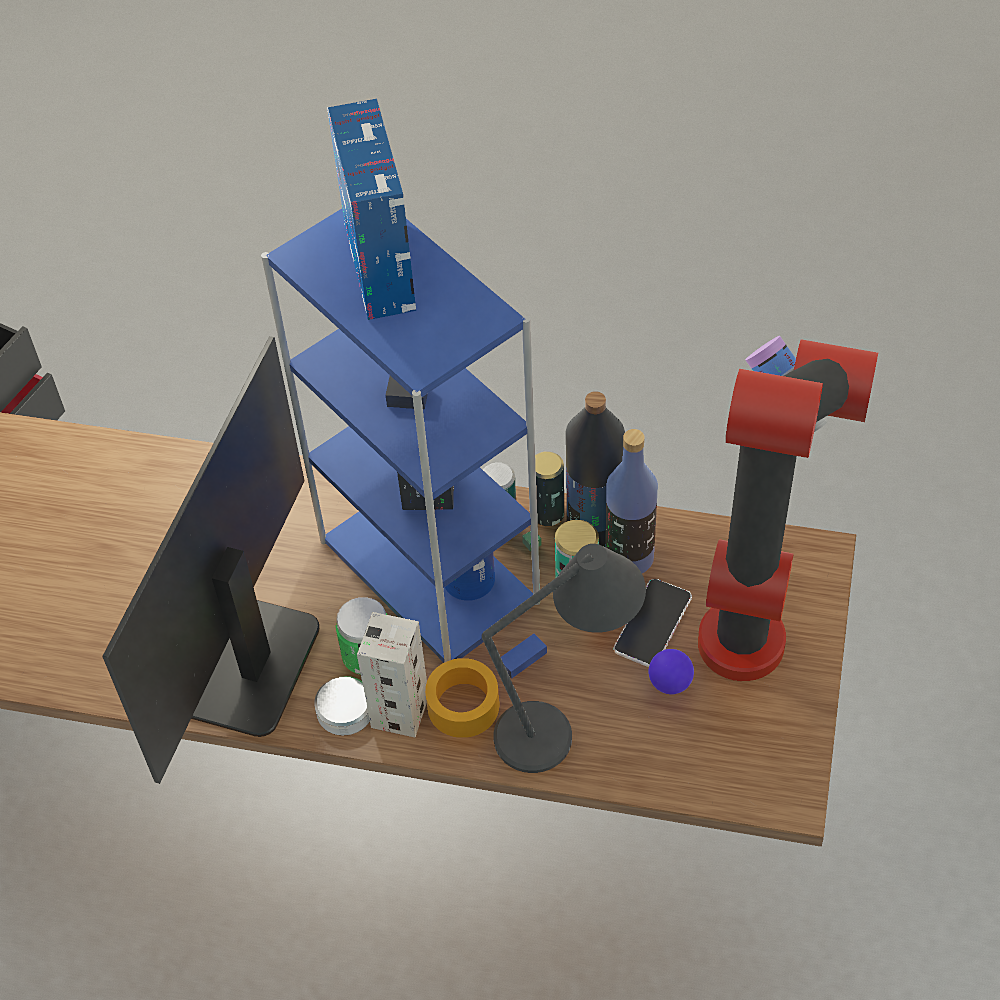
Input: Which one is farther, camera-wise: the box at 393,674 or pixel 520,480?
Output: Pixel 520,480.
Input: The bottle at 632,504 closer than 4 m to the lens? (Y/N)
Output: Y.
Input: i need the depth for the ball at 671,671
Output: Approximately 2.61 m.
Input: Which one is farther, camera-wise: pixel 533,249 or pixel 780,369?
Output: Pixel 533,249.
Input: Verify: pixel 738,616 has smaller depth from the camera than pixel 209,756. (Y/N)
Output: Y.
